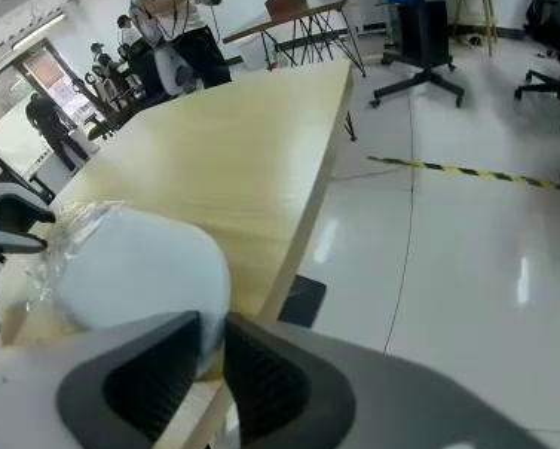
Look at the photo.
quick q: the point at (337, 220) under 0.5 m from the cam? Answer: nope
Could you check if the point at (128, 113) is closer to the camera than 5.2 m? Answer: yep
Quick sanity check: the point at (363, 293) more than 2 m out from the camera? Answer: nope
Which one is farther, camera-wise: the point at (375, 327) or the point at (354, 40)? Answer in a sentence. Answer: Of the point at (375, 327) and the point at (354, 40), the one farther from the camera is the point at (354, 40).
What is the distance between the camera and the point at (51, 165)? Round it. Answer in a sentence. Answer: The range from the camera to the point at (51, 165) is 2.2 m.
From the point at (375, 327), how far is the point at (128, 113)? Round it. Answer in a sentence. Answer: The actual distance between the point at (375, 327) and the point at (128, 113) is close to 3.0 m.
